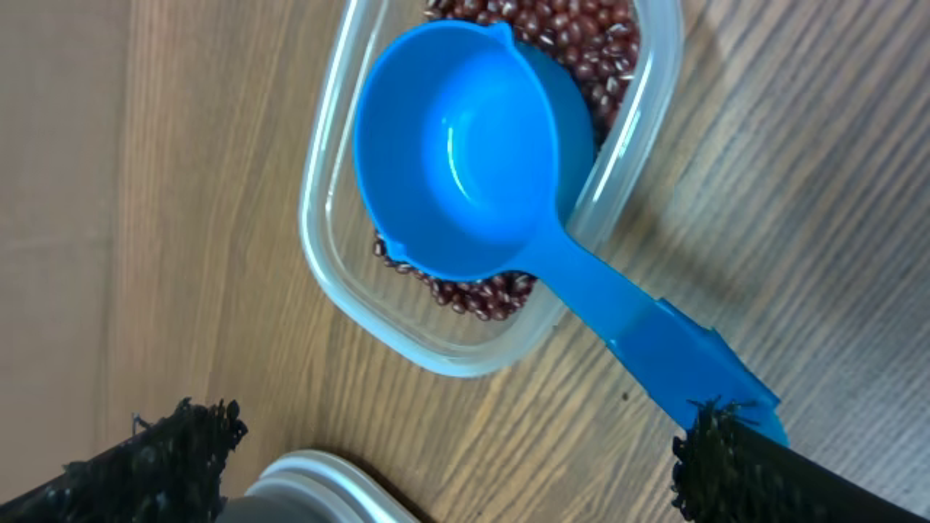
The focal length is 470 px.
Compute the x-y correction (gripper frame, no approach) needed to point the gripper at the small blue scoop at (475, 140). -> 6 millimeters right, then 33 millimeters up
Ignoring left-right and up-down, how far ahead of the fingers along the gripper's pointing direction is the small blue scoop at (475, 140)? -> About 134 millimeters
